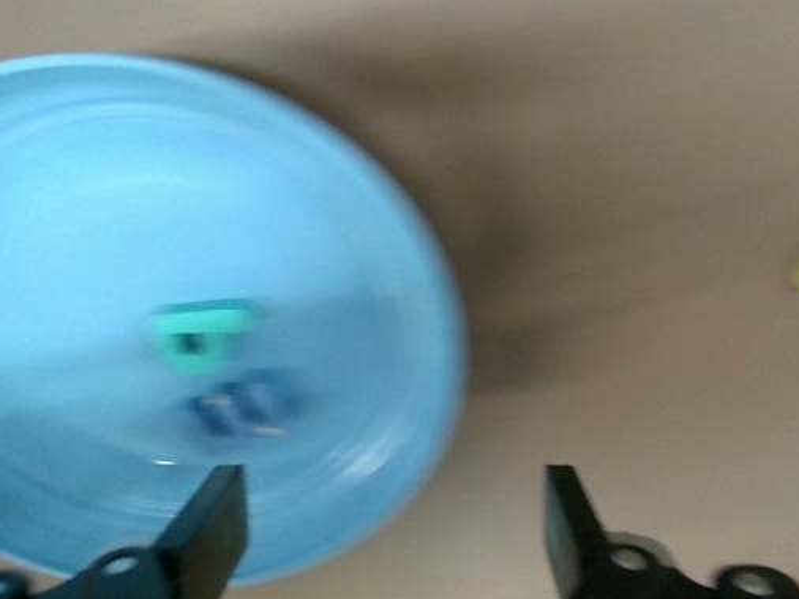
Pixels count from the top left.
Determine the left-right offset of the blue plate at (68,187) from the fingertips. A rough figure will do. Close to 4 in left.
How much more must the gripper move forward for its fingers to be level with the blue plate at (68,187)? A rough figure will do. 1 in ahead.
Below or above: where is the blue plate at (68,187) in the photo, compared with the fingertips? The blue plate at (68,187) appears above the fingertips in the photo.
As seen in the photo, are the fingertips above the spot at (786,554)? Yes.
